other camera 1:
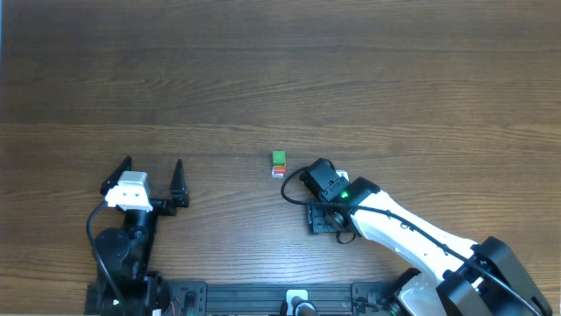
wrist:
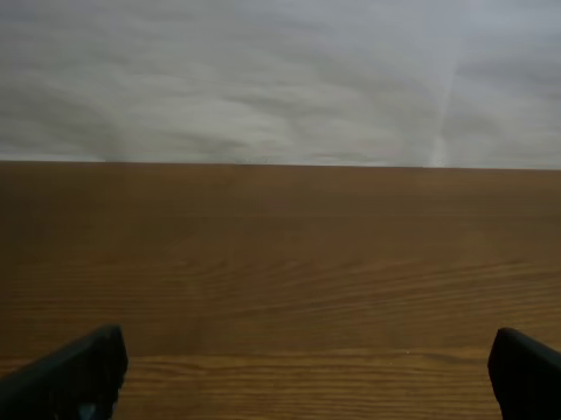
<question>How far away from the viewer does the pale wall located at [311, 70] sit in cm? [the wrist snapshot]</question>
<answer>57.6</answer>
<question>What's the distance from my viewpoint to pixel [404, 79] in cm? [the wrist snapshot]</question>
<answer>58.0</answer>
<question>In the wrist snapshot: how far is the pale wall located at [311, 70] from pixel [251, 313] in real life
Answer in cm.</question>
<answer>39.0</answer>
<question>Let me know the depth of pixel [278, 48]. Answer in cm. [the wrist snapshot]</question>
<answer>56.2</answer>
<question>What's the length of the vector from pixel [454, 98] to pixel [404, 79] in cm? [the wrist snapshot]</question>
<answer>8.9</answer>
